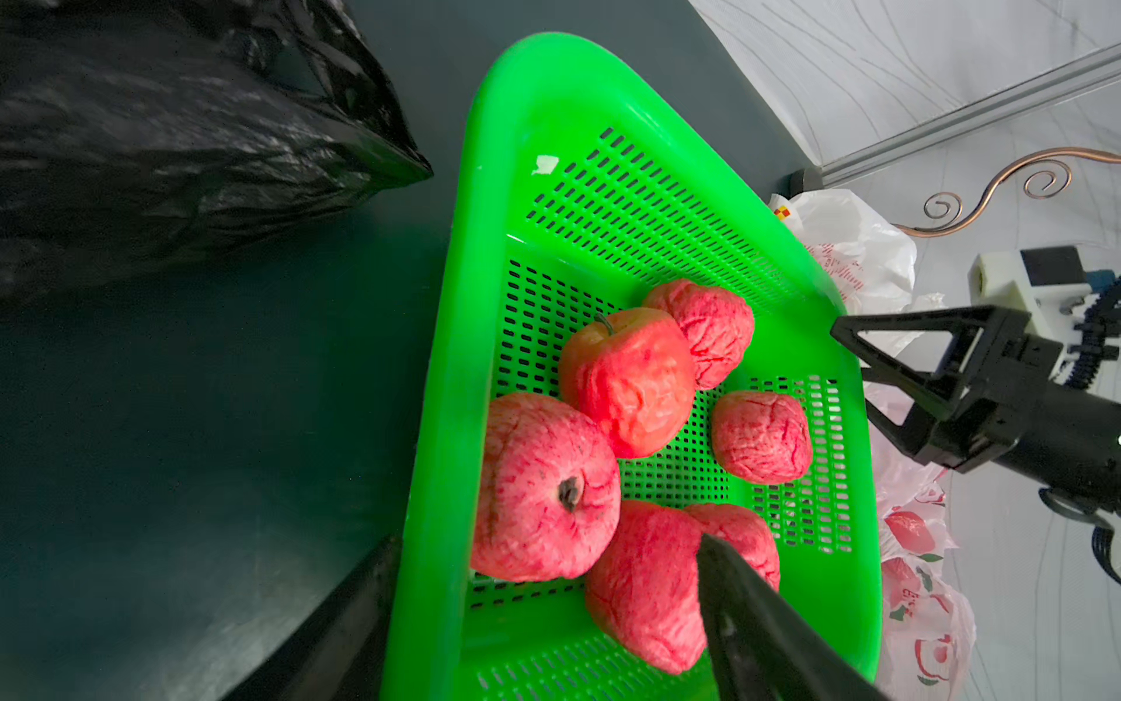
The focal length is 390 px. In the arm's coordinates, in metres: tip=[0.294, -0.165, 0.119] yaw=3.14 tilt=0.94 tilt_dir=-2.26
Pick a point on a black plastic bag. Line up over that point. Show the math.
Black plastic bag: at (165, 156)
Spot straight below the gripper: (398, 503)
Gap right in the picture ≈ -0.086 m
Gap up in the picture ≈ 0.097 m
Picture right, in the arm's axes = (cos(yaw), sin(yaw)) = (cos(3.14), sin(3.14)) = (-1.000, 0.002)
Picture up, in the arm's axes = (-sin(yaw), cos(yaw)) = (-0.002, -1.000)
Move = gap right × picture right + gap up × picture up = -0.086 × (-1.000, 0.002) + 0.097 × (-0.002, -1.000) = (0.086, -0.097) m
Target = tip + move = (0.294, -0.165) + (0.086, -0.097) = (0.380, -0.262) m
Distance to move = √(0.086² + (-0.097)²) = 0.130 m
Lined up before the move (within 0.02 m)? 0.130 ≥ 0.02, so no
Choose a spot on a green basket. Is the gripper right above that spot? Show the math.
Green basket: at (640, 215)
Spot straight below the gripper: (398, 503)
Gap right in the picture ≈ 0.089 m
Gap up in the picture ≈ 0.132 m
Picture right, in the arm's axes = (cos(yaw), sin(yaw)) = (cos(3.14), sin(3.14)) = (-1.000, 0.002)
Picture up, in the arm's axes = (-sin(yaw), cos(yaw)) = (-0.002, -1.000)
Move = gap right × picture right + gap up × picture up = 0.089 × (-1.000, 0.002) + 0.132 × (-0.002, -1.000) = (-0.089, -0.132) m
Target = tip + move = (0.294, -0.165) + (-0.089, -0.132) = (0.205, -0.297) m
Distance to move = √((-0.089)² + (-0.132)²) = 0.159 m
Lined up (within 0.02 m)? 0.159 ≥ 0.02, so no
